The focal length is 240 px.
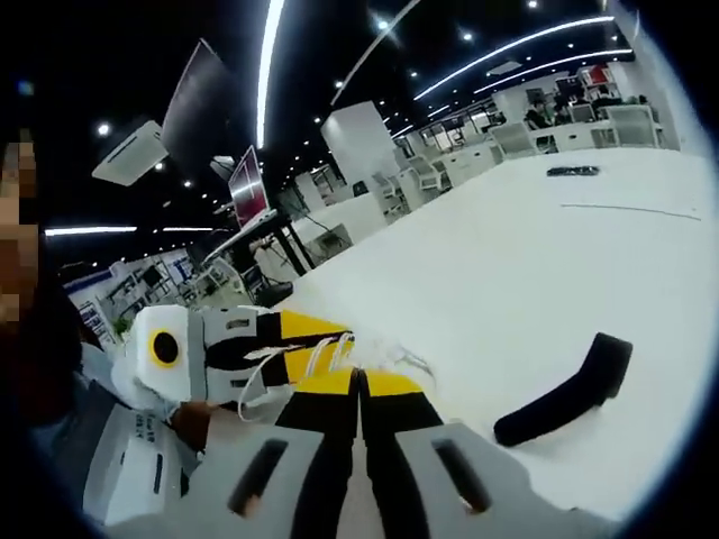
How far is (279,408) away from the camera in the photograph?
21.4 cm

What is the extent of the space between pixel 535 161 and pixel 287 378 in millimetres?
1134

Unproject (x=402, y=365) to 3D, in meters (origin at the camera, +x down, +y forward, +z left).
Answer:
(0.094, 0.212, -0.042)

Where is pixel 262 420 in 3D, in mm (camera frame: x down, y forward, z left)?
(164, 201, 103)

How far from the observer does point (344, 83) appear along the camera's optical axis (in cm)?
362.8

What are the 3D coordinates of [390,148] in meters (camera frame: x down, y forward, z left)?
(-2.723, 4.909, -0.719)

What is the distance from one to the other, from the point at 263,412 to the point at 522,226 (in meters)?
0.461

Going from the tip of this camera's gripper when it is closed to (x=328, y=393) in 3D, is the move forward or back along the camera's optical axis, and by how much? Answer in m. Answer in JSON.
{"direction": "back", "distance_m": 0.039}

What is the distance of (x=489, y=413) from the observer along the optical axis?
123 mm

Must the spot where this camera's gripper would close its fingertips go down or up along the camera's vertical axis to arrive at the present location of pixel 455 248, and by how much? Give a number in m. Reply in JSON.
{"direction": "up", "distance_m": 0.088}

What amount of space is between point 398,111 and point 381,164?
2.057 m

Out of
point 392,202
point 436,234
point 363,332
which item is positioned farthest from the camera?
point 392,202

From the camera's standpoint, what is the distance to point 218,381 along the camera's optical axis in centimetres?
14.0

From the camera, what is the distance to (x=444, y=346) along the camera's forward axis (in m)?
0.206

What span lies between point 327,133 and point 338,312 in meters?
5.854

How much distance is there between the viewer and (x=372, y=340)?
0.884ft

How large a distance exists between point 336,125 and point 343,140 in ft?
1.374

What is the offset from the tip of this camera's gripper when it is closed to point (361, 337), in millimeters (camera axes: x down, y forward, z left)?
(31, 159, 8)

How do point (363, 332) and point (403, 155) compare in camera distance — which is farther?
point (403, 155)

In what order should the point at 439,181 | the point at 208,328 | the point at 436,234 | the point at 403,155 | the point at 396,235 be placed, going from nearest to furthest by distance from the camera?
the point at 208,328 < the point at 436,234 < the point at 396,235 < the point at 439,181 < the point at 403,155

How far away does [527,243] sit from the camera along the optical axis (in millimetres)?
280

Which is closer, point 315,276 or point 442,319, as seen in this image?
point 442,319

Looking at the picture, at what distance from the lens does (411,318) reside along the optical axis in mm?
271

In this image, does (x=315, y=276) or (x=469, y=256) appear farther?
(x=315, y=276)

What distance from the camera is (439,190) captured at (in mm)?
3332

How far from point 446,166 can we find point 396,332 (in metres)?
3.334

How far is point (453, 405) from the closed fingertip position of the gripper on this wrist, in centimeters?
8.0
